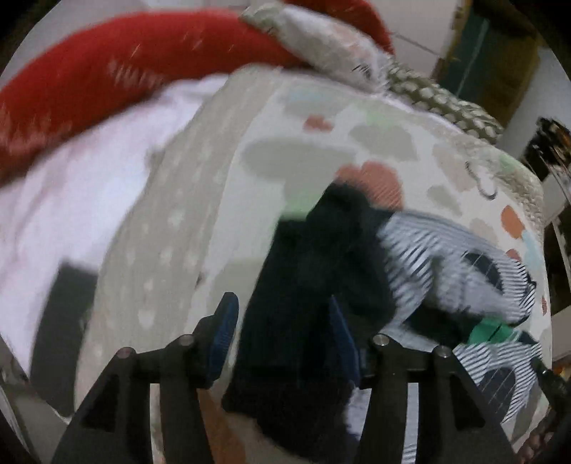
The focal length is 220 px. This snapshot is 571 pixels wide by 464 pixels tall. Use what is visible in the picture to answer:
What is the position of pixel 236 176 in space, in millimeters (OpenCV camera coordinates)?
(-50, -66, 219)

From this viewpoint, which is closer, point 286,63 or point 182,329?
point 182,329

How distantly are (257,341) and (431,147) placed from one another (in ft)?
1.35

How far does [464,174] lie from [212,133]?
1.421 feet

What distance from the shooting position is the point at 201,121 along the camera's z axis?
0.858 ft

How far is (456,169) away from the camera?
11.54 inches

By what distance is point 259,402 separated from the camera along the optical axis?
11.3cm

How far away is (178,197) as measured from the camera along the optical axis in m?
0.20

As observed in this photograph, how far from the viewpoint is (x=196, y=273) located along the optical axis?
16.5 cm

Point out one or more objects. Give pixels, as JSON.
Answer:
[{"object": "white sheet", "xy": [71, 200]}]

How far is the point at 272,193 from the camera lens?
214 millimetres

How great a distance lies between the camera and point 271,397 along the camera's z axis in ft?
0.37

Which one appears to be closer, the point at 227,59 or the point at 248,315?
the point at 248,315

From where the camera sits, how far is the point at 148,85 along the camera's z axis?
0.29m

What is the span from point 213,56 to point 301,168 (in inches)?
14.00

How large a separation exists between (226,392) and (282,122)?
0.32m

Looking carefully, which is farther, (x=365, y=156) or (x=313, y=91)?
(x=313, y=91)

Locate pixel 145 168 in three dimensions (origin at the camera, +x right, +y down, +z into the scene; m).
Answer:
(-0.163, -0.084, 0.211)
